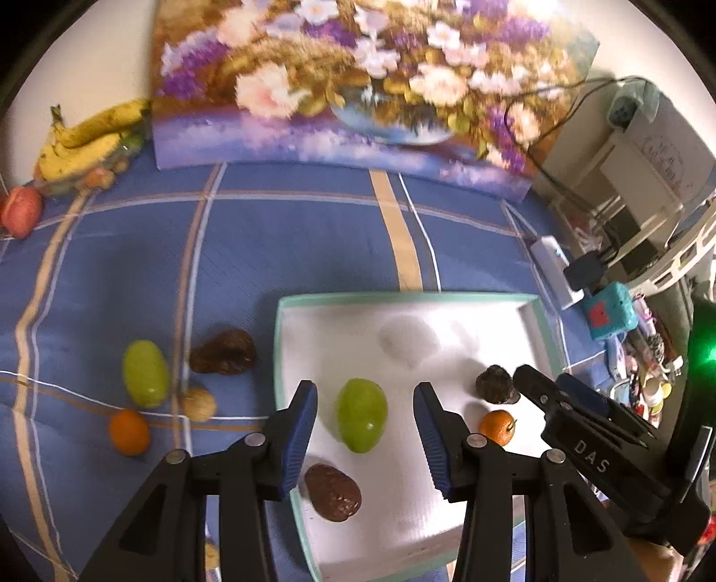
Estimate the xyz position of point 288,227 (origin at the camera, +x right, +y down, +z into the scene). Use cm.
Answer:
(-7.2, -8.6, 25.4)

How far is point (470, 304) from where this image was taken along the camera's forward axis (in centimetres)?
26.4

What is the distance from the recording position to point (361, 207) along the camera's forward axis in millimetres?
291

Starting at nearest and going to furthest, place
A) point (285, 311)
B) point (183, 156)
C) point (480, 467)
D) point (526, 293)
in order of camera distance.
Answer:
point (480, 467)
point (285, 311)
point (183, 156)
point (526, 293)

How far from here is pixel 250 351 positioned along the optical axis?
0.591 ft

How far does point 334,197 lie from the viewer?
28.8 cm

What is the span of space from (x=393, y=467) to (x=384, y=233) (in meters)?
0.223

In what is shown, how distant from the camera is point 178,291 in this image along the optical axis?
19.8 centimetres

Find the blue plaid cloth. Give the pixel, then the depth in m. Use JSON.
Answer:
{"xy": [313, 233], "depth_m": 0.257}

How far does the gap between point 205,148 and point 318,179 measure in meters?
0.152

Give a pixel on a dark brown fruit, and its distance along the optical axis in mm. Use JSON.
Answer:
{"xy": [224, 353], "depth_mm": 173}

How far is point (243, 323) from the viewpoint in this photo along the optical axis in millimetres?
207

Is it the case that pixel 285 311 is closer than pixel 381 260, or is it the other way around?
pixel 285 311

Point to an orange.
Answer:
[129,431]

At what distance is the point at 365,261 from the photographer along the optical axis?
257 mm

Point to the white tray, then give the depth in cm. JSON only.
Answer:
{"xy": [533, 314], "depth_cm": 28.6}

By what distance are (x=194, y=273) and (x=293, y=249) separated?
0.094m

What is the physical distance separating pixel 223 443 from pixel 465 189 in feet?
1.472

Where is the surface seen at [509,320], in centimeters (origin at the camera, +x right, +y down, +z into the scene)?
(17.0, 0.7, 28.7)

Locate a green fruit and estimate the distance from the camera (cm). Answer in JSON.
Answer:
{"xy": [146, 373], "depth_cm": 14.3}

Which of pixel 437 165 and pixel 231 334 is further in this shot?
pixel 437 165

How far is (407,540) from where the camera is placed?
0.547 ft
